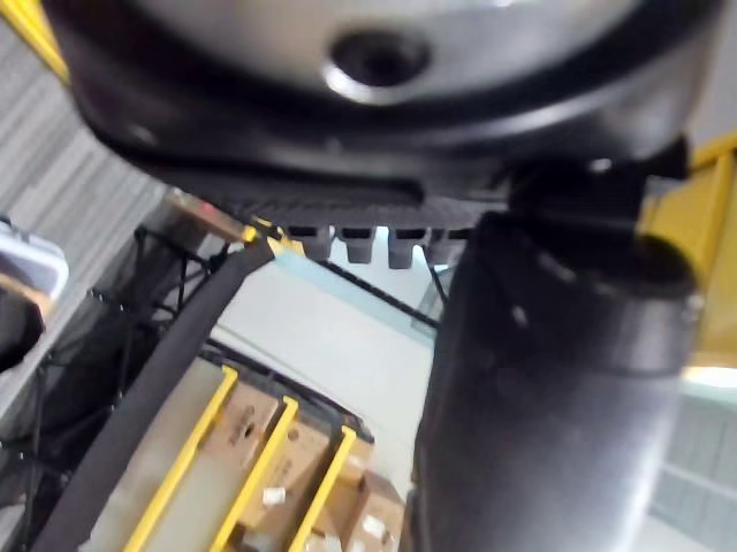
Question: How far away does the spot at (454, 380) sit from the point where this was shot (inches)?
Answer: Maybe 2.4 inches.

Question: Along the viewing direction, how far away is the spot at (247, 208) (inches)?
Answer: Estimated at 2.5 inches.

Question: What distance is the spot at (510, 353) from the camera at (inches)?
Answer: Its depth is about 2.1 inches.

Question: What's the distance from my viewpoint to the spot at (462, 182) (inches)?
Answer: It's roughly 2.1 inches from the lens.

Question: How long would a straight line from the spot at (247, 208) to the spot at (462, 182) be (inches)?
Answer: The distance is about 1.5 inches.

